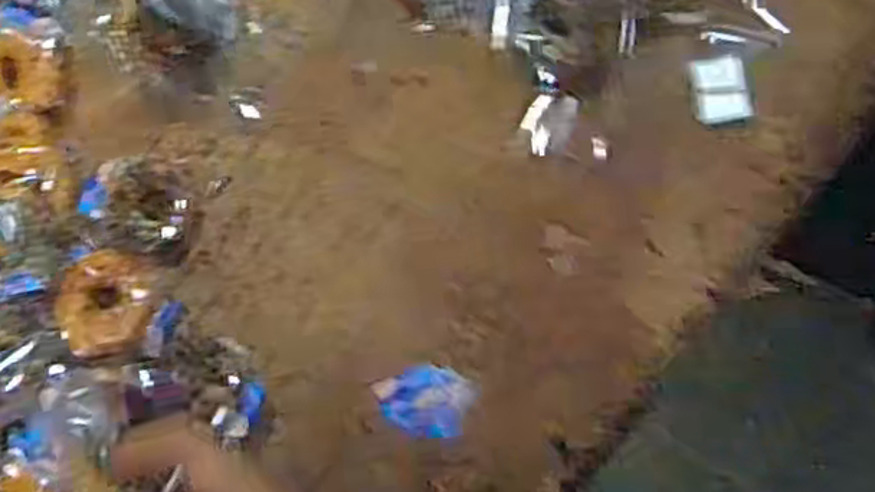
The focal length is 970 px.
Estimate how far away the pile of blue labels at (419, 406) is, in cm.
85.7
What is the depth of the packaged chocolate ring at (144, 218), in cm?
88.2
